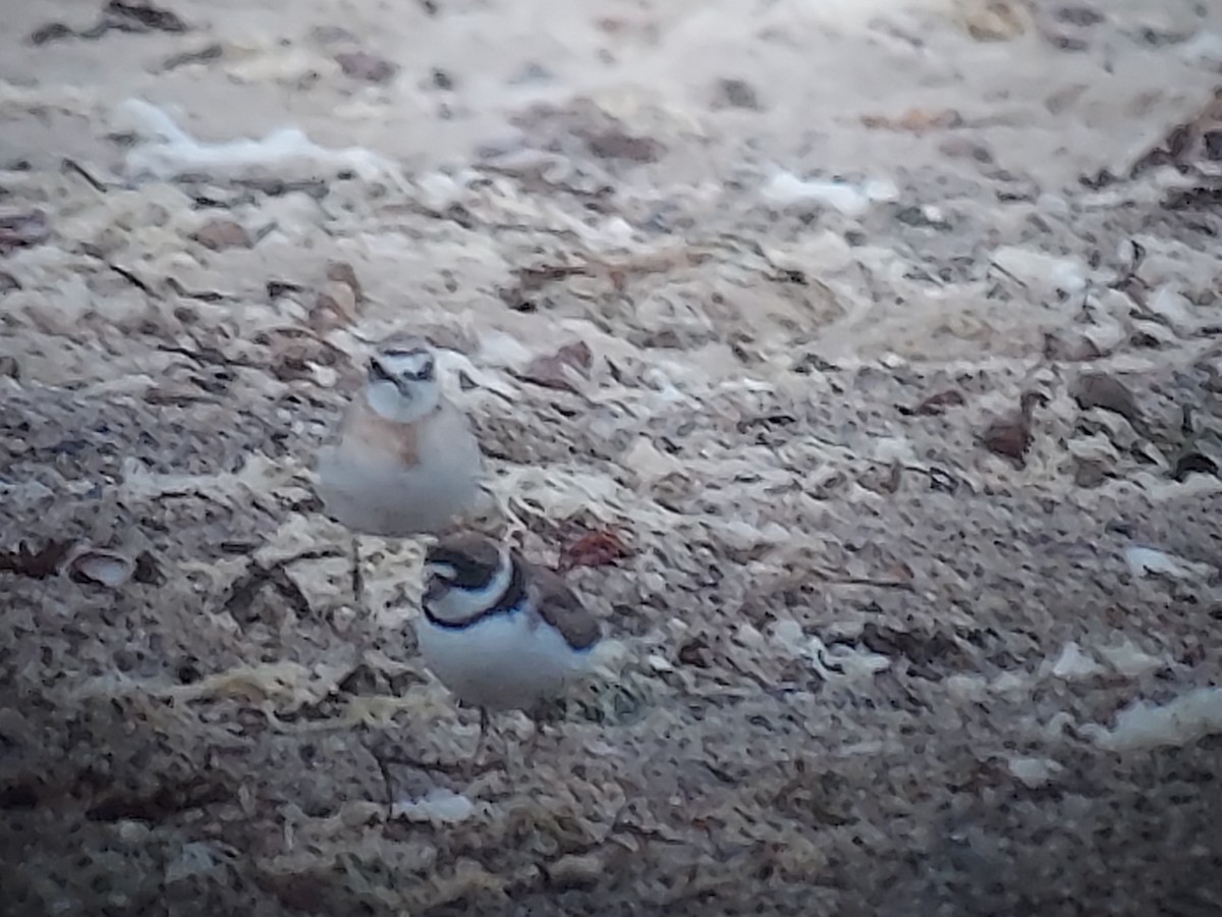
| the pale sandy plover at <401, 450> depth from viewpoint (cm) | 104.5 |
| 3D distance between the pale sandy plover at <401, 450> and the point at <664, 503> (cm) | 13.9 |
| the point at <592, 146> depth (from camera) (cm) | 103.0 |
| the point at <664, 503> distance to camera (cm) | 107.5 |
